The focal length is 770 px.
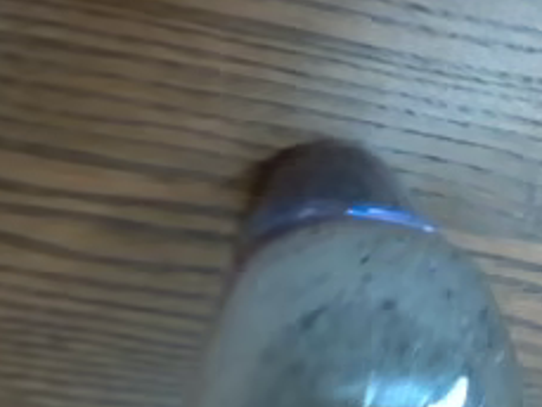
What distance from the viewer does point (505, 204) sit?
18.7 cm

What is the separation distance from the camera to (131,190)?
19.2 centimetres

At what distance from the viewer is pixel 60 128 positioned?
7.51 inches

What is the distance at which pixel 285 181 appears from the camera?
0.598 feet

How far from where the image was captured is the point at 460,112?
18.4 centimetres

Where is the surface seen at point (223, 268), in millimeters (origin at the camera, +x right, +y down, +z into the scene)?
(-11, 16, 194)

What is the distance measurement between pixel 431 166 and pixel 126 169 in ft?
0.24

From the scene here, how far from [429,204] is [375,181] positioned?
0.02m

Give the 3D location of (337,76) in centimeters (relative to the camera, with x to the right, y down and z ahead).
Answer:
(1.6, -3.0, 18.5)

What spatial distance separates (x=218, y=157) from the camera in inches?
7.46

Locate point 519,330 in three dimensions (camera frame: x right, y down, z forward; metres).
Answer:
(0.065, 0.033, 0.192)

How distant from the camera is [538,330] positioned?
19.2 centimetres

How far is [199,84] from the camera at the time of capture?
0.613ft

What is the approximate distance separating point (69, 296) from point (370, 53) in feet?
0.31

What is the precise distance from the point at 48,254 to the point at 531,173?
120mm

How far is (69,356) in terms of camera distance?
20.0cm

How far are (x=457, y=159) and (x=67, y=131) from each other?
94 mm
